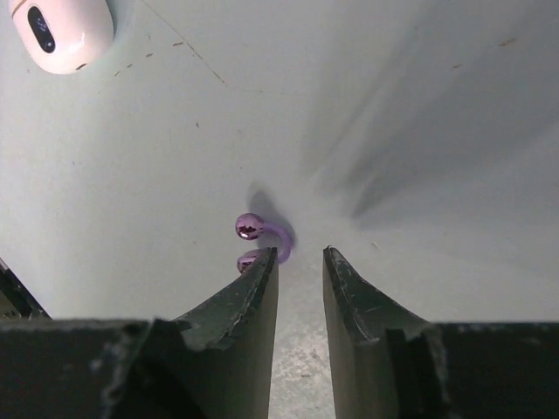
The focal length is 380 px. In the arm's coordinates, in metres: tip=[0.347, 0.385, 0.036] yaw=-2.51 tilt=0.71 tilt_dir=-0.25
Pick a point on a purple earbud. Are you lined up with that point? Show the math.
Purple earbud: at (251, 224)
Where the gripper would land, going straight down: (318, 239)
Gap right in the picture ≈ -0.032 m
Gap up in the picture ≈ 0.002 m
Picture right, in the arm's axes = (cos(yaw), sin(yaw)) = (cos(-2.51), sin(-2.51)) = (-0.807, -0.590)
Picture up, in the arm's axes = (-sin(yaw), cos(yaw)) = (0.590, -0.807)
Move = gap right × picture right + gap up × picture up = -0.032 × (-0.807, -0.590) + 0.002 × (0.590, -0.807) = (0.027, 0.017) m
Target = tip + move = (0.347, 0.385) + (0.027, 0.017) = (0.374, 0.402) m
Distance to move = √(0.027² + 0.017²) = 0.032 m
Lined up (within 0.02 m)? 0.032 ≥ 0.02, so no
